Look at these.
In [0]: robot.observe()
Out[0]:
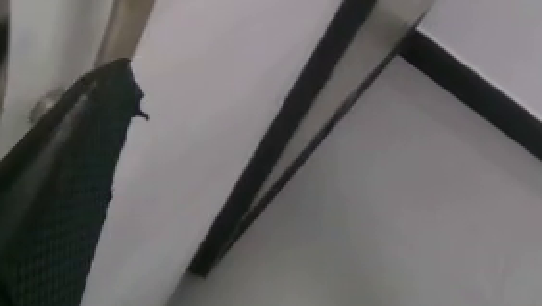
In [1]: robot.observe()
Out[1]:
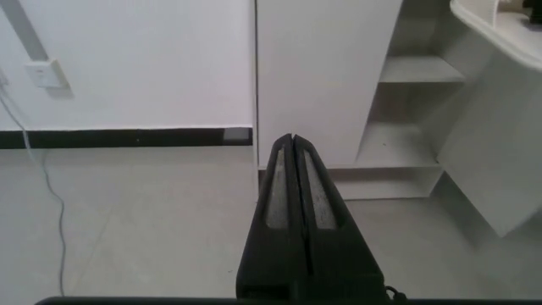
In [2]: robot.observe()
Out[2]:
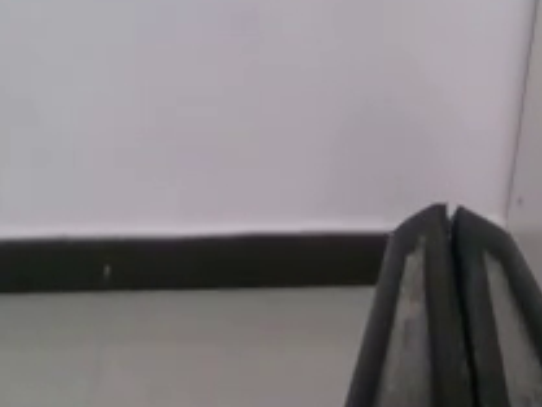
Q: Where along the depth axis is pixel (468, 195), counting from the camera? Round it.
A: Roughly 0.7 m
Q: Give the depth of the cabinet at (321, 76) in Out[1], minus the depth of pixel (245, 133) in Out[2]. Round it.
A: -0.2 m
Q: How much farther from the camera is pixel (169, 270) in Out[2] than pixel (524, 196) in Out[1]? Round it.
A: 0.3 m
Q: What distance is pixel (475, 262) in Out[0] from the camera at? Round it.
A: Roughly 1.2 m
